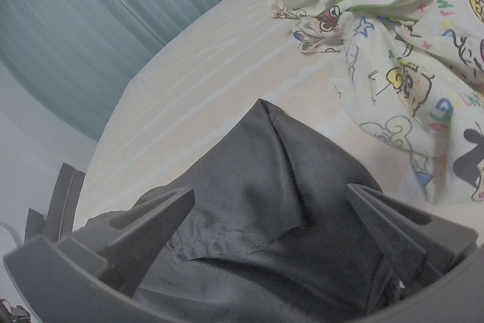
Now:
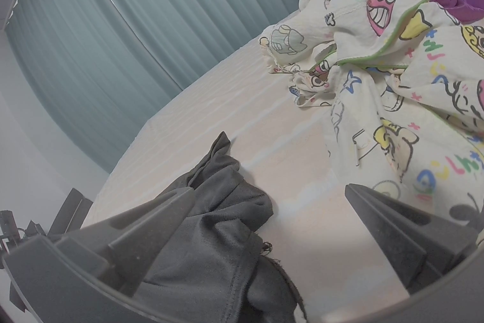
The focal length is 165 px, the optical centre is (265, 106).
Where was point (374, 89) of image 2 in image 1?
[387, 35]
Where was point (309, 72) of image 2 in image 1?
[316, 17]
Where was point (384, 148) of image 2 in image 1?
[397, 87]
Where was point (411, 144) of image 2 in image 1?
[429, 79]
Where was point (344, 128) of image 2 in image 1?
[360, 68]
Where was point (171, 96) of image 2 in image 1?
[153, 52]
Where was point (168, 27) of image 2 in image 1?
out of view
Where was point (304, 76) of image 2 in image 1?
[312, 20]
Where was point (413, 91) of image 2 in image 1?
[425, 40]
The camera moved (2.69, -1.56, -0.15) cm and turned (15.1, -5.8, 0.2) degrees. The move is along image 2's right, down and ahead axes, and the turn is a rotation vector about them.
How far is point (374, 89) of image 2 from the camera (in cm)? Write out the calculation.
In image 1: (387, 35)
Lens distortion: too large to triangulate
Depth by eye ~ 11.0 cm
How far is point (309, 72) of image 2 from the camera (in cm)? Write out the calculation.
In image 1: (316, 17)
Lens distortion: too large to triangulate
Depth by eye ~ 18.9 cm
